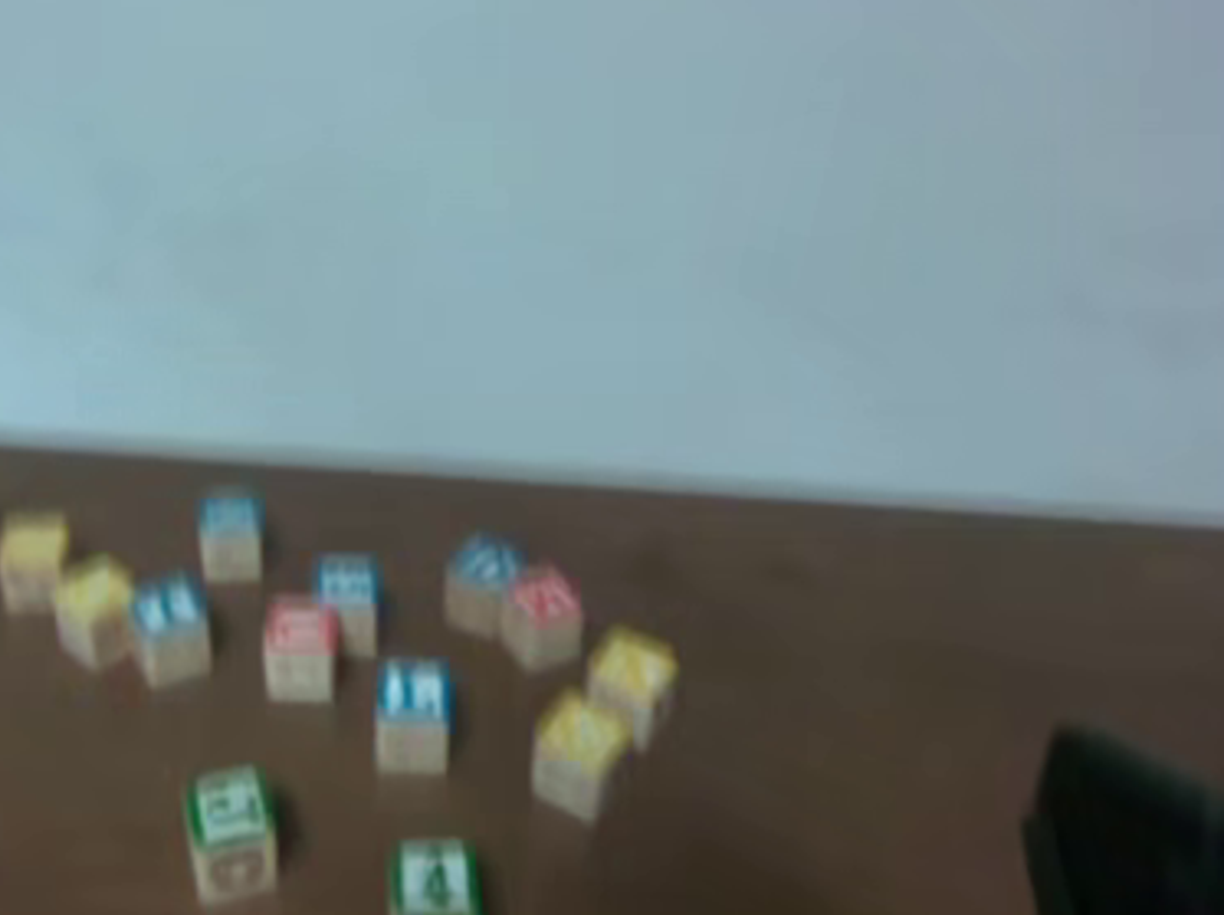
The width across the block at (231, 831) works out to 31 mm.
From where the picture was taken, the block at (231, 831) is about 393 mm away.
The physical length of the block at (231, 831) comes to roughly 46 mm.
